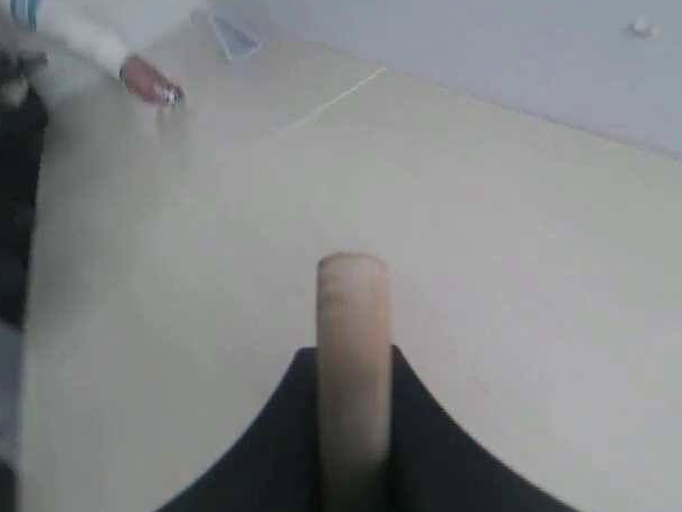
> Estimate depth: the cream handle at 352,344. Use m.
0.085 metres or so.
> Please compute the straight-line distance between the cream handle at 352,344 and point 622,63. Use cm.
~51.3 centimetres
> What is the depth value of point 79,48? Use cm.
Point 79,48 sits about 138.2 centimetres away.
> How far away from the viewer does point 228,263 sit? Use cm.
About 70.4 centimetres.
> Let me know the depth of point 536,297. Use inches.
I'd estimate 17.8 inches.
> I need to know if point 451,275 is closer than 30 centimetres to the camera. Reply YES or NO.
NO
